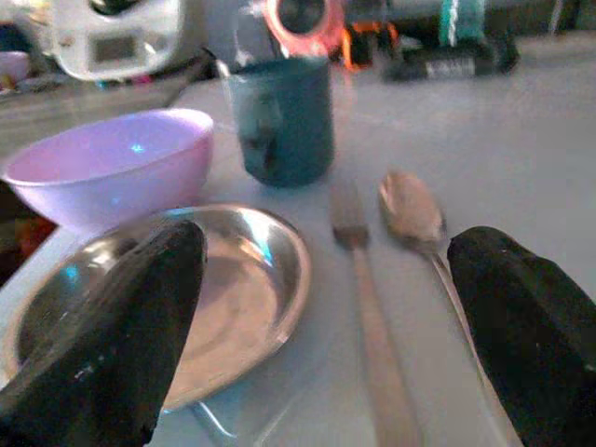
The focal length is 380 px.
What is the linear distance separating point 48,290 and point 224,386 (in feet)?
0.38

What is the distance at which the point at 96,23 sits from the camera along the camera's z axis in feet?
2.52

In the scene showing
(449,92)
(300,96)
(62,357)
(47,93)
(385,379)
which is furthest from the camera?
(47,93)

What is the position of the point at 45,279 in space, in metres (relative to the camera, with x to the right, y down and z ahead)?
(-0.128, 0.031, 0.191)

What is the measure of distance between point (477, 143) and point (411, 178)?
0.13 meters

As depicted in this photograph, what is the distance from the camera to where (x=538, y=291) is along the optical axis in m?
0.07

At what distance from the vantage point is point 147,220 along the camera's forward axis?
233 millimetres

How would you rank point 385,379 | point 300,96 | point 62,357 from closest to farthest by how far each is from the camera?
point 62,357 < point 385,379 < point 300,96

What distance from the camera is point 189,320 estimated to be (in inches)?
3.48

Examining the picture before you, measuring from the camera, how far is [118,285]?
0.219 ft

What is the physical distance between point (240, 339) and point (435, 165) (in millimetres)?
221

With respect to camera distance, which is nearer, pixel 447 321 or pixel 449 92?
pixel 447 321

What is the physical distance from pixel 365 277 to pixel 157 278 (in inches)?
6.01

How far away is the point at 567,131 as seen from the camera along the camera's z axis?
0.34 m

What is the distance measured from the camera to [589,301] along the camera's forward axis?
66 millimetres

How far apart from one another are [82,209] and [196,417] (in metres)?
0.15

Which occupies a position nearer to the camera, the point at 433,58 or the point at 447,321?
the point at 447,321

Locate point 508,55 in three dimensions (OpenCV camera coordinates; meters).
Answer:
(0.284, -0.220, 0.506)

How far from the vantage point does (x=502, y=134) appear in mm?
351

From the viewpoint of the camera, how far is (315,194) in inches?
11.52

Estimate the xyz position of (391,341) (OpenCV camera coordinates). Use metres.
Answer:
(0.043, 0.056, 0.173)

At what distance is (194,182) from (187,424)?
15.8cm

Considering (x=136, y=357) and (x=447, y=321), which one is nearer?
(x=136, y=357)
